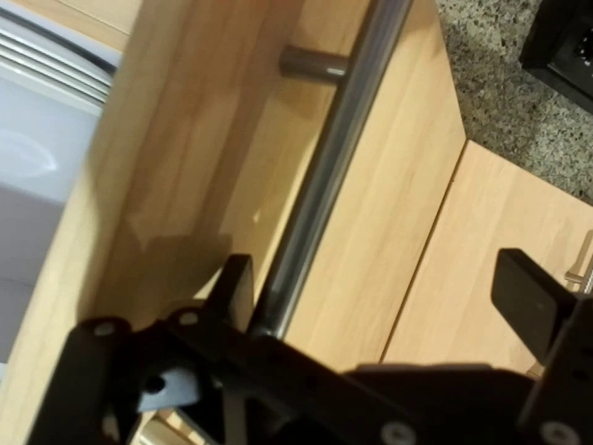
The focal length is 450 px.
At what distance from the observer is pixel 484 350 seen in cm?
51.3

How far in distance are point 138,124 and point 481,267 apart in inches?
18.15

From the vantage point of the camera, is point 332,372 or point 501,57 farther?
point 501,57

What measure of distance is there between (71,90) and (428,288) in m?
0.390

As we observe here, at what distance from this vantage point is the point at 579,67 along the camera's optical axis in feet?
2.527

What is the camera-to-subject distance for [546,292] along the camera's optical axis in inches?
5.11

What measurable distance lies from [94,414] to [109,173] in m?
0.052

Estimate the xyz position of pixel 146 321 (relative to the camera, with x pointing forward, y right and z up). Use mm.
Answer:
(130, -44, -29)

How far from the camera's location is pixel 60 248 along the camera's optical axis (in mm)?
106

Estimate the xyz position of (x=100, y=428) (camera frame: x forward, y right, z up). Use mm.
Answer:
(78, -34, -36)

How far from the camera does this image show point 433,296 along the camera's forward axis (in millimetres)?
476

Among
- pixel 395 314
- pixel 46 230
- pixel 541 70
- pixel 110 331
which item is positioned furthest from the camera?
pixel 541 70

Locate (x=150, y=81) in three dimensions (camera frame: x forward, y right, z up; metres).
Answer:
(0.102, -0.033, 0.032)

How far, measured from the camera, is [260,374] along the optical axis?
87 millimetres

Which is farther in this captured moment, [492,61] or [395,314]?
[492,61]

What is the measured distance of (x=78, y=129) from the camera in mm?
582

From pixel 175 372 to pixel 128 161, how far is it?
0.053 m

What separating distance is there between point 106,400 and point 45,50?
0.366 m

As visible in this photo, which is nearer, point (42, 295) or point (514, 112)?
point (42, 295)

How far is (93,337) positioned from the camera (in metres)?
0.102

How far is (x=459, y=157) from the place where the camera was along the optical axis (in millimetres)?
461

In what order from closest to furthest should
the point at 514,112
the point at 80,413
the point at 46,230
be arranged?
1. the point at 80,413
2. the point at 46,230
3. the point at 514,112

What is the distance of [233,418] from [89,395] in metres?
0.031
